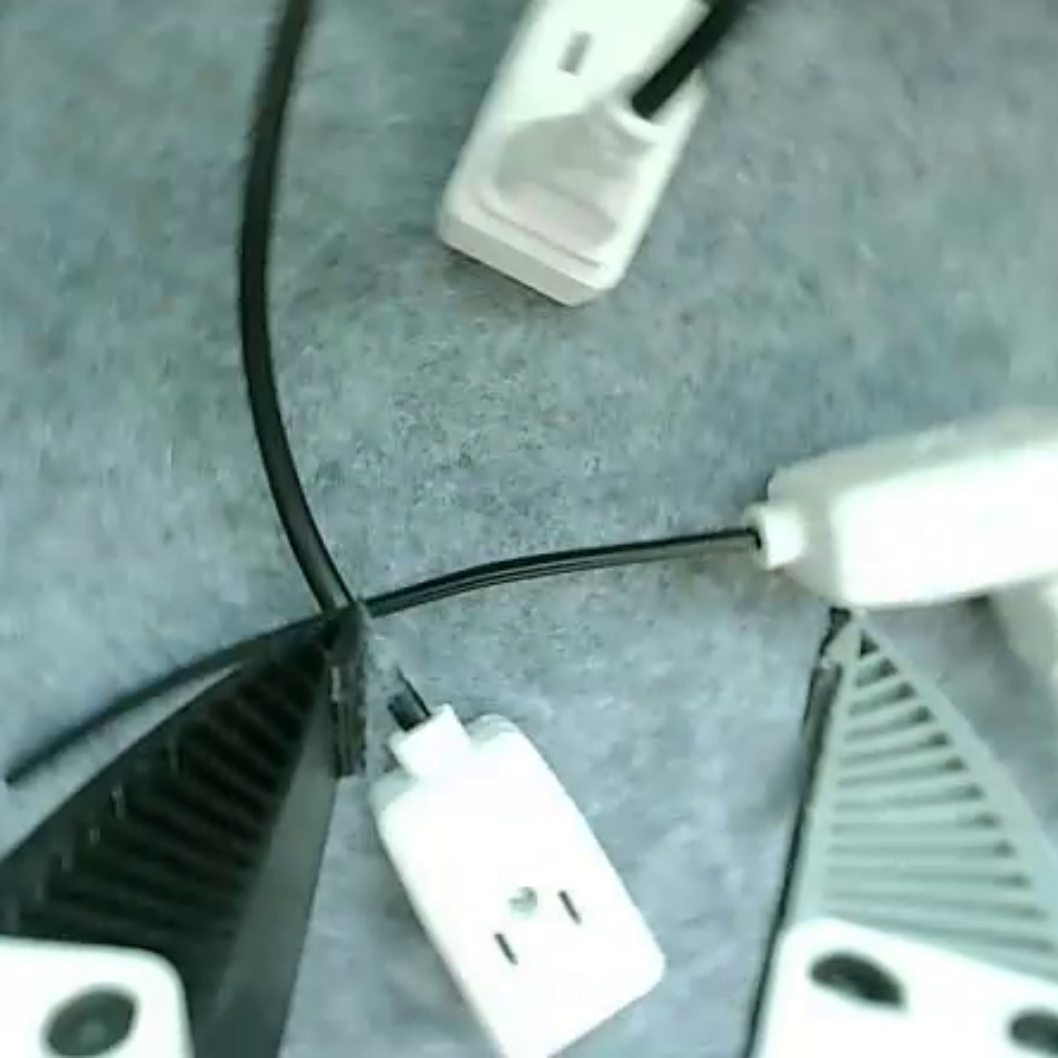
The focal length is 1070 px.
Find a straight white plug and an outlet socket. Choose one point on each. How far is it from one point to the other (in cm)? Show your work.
Straight white plug: pixel (578, 93), depth ≈ 15.8 cm
Outlet socket: pixel (519, 928), depth ≈ 16.3 cm
Difference in the image plane ≈ 12.5 cm
Depth difference = 16.3 - 15.8 = 0.5 cm
Total distance = sqrt(difference in the image plane^2 + depth difference^2) = sqrt(12.5^2 + 0.5^2) = 12.5 cm
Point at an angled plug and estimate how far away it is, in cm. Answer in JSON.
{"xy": [947, 512], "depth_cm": 16.4}
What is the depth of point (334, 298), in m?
0.180
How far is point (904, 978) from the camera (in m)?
0.073
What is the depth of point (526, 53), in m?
0.158
